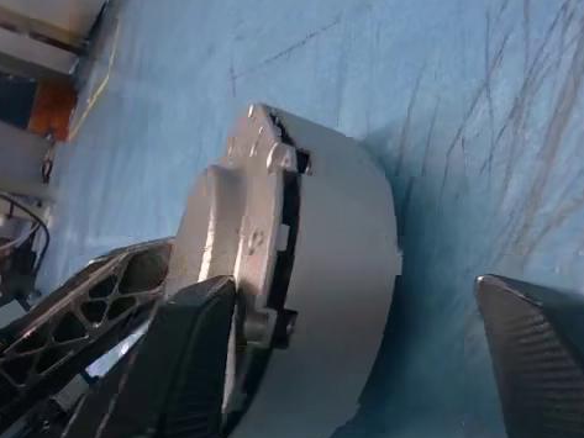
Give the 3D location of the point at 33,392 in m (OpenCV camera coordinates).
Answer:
(-0.077, 0.052, 0.145)

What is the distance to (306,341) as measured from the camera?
0.317 feet

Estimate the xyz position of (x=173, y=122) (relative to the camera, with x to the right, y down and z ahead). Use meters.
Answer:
(-0.082, -0.067, 0.344)

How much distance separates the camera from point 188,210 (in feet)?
0.458

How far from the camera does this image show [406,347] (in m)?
0.119

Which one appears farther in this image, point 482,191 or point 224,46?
point 224,46

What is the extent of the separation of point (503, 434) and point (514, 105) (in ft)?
0.229

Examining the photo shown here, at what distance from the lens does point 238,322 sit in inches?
3.82

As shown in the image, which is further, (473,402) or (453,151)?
(453,151)

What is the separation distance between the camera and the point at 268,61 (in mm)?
233

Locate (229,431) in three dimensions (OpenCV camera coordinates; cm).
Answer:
(-1.3, 4.5, 10.2)

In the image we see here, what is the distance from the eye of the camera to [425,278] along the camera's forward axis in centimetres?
11.9

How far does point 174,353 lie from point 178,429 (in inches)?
0.42

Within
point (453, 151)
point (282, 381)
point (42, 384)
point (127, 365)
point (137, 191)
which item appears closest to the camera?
point (127, 365)

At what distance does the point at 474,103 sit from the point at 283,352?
0.075 m

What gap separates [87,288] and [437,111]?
119 millimetres

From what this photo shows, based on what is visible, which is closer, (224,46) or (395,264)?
(395,264)

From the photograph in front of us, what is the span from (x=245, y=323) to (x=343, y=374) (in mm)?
24

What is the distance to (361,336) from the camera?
0.099m

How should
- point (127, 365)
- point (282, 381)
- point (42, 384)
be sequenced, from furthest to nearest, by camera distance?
point (42, 384) → point (282, 381) → point (127, 365)

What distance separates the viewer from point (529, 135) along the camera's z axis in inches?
4.08

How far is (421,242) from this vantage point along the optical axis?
12.3cm

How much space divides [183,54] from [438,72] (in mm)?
269
